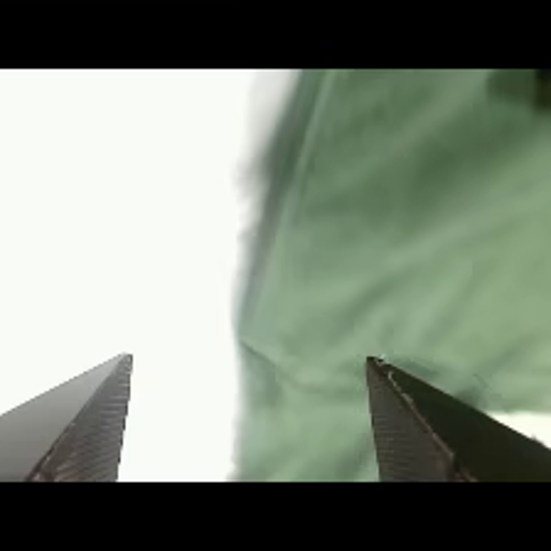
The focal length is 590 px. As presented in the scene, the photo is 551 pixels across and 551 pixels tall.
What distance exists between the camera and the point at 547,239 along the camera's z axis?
11.60 inches

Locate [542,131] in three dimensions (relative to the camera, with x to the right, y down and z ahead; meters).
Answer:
(0.113, -0.061, 0.233)

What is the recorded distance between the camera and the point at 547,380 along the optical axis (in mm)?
449

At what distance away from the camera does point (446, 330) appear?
322 millimetres

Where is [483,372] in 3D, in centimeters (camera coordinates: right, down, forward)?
(14.8, 5.7, 38.5)

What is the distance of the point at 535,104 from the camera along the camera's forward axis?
8.80 inches

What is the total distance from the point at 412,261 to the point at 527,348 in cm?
17.2

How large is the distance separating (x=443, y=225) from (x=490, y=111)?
0.053 metres

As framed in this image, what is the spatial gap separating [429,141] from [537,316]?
0.630 ft

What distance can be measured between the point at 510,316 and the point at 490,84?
0.561 ft

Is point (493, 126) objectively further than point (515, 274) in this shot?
No

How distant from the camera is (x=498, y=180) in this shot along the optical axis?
0.243 metres

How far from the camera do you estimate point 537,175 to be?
0.252 metres

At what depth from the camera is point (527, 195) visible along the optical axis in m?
0.259

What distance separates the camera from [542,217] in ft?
0.912

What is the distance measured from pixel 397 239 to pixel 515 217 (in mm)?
67

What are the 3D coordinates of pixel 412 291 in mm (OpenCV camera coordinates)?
(73, 3, 279)

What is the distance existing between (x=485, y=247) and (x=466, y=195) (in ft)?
0.147

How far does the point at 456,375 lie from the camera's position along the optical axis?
1.213 ft

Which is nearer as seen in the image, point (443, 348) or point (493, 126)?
point (493, 126)

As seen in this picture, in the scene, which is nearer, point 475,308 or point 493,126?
point 493,126
